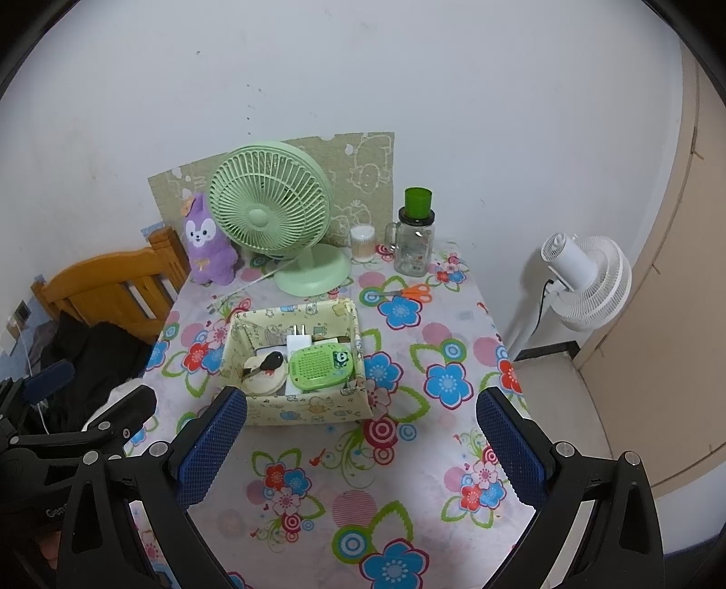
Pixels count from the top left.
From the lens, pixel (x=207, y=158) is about 48.7cm away.
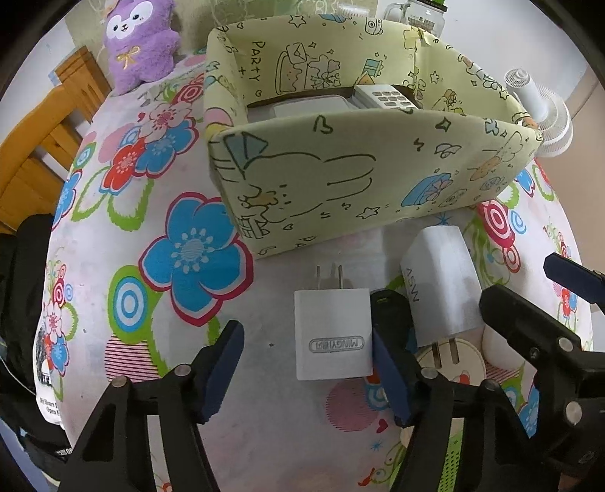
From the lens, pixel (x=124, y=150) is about 17.4cm away.
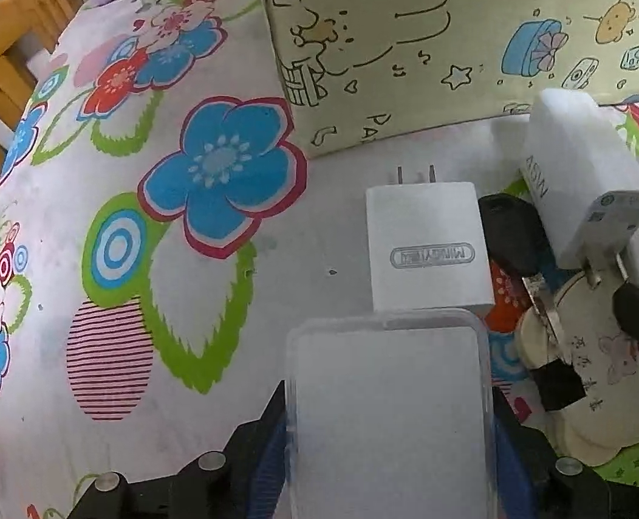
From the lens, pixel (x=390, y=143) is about 16.0cm away.
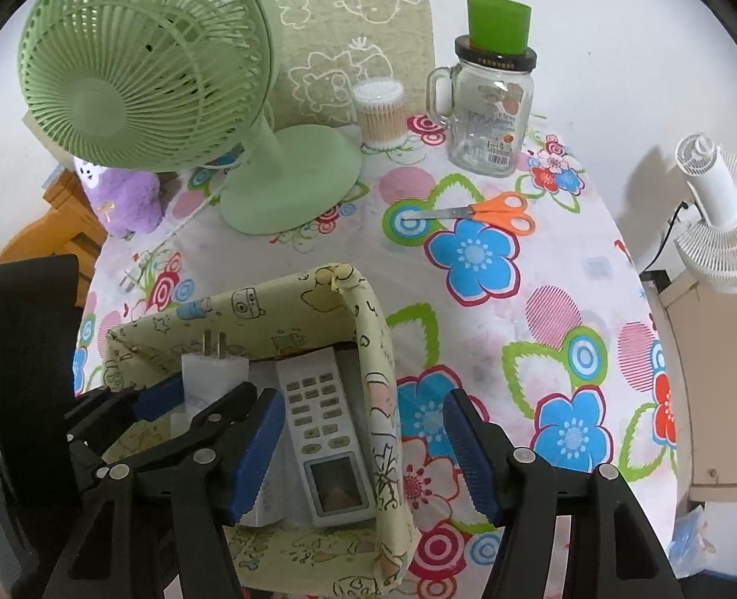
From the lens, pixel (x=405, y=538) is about 10.1cm away.
